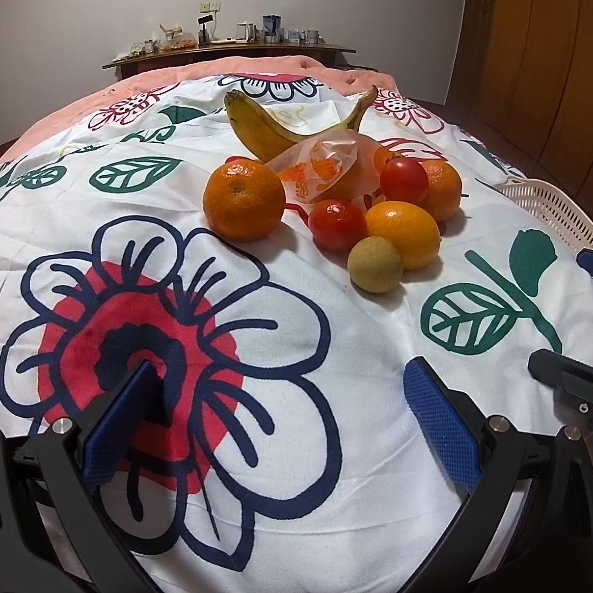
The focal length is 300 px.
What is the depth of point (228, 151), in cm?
23.4
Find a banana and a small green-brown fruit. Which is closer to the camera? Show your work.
Banana: pixel (277, 131), depth ≈ 20.5 cm
Small green-brown fruit: pixel (375, 265), depth ≈ 13.3 cm
Comparison: 13.3 < 20.5
Closer to the camera: small green-brown fruit
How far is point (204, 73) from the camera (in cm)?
81.0
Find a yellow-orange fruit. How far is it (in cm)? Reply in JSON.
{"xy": [404, 233], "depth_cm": 14.4}
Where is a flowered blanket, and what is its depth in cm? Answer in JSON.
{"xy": [262, 358], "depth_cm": 10.4}
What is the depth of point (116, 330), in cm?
10.7
